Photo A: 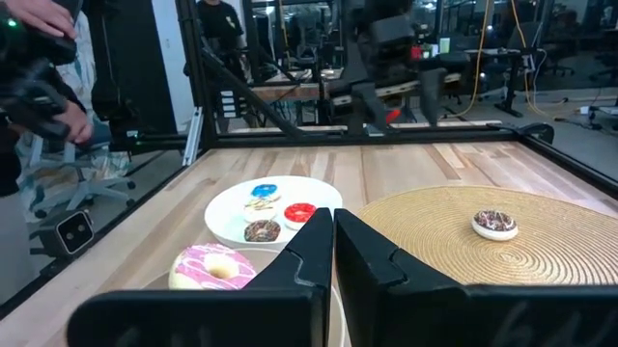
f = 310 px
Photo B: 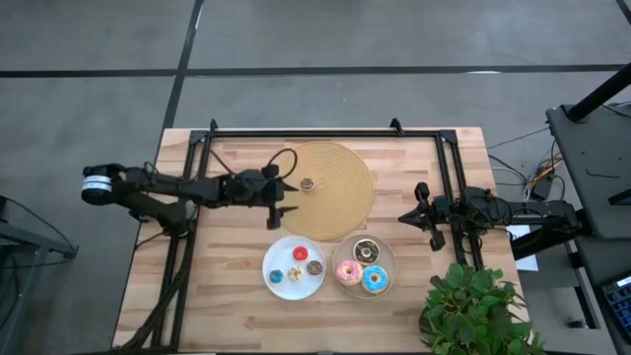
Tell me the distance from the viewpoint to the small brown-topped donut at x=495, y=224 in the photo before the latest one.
376 millimetres
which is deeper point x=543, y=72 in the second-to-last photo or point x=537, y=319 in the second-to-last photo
point x=543, y=72 in the second-to-last photo
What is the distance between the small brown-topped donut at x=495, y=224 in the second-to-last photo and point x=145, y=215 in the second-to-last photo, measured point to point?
498 millimetres
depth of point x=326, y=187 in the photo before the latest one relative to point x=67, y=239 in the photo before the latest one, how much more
108 millimetres
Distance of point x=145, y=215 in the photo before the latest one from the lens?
494 millimetres
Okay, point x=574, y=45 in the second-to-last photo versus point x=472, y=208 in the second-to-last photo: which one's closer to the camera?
point x=472, y=208 in the second-to-last photo
